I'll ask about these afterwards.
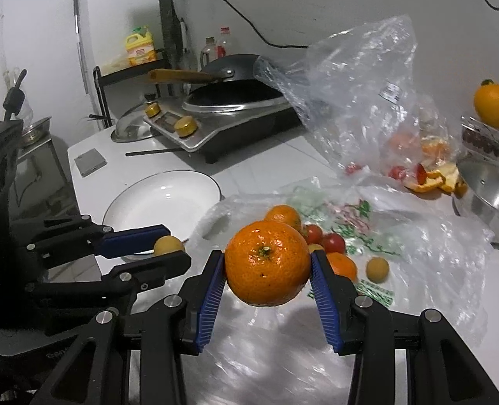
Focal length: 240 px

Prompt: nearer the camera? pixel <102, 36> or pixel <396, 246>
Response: pixel <396, 246>

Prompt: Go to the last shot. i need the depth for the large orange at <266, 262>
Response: 10.0 centimeters

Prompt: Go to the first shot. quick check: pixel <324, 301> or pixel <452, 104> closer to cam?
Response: pixel <324, 301>

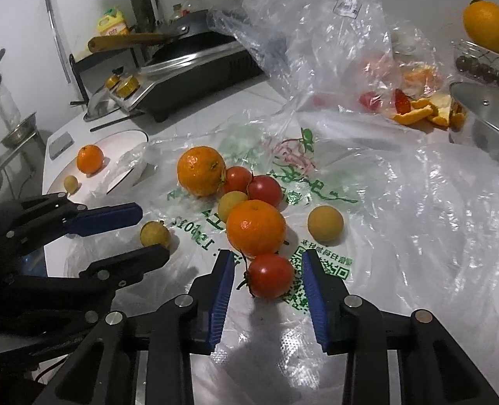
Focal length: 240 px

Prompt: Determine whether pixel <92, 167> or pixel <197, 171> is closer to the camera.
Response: pixel <197, 171>

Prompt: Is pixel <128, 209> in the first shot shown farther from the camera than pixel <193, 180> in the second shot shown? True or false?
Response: true

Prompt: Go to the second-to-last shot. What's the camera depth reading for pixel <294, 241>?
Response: 10.8 centimeters

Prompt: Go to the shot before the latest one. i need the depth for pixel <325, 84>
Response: 32.7 centimeters

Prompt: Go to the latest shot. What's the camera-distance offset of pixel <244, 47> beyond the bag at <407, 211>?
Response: 26.1 centimeters

